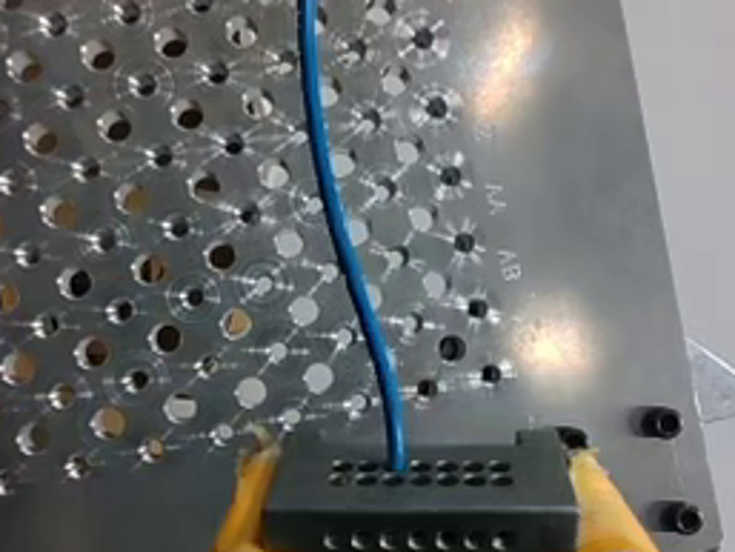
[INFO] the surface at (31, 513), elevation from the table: 0 centimeters
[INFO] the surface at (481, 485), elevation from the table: 14 centimeters
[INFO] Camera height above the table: 25 centimeters
